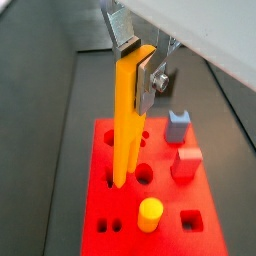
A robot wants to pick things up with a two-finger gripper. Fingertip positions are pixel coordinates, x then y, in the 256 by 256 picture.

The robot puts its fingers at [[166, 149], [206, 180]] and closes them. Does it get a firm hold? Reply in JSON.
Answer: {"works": true}

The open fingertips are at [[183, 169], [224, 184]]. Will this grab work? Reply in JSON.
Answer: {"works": false, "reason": "finger_hits_object"}

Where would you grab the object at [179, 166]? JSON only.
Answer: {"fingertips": [[165, 168], [204, 163]]}

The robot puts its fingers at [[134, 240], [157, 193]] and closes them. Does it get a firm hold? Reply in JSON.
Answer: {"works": true}

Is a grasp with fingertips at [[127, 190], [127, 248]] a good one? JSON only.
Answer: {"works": false, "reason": "slips"}

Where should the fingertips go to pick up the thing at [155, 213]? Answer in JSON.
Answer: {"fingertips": [[144, 197], [147, 240]]}

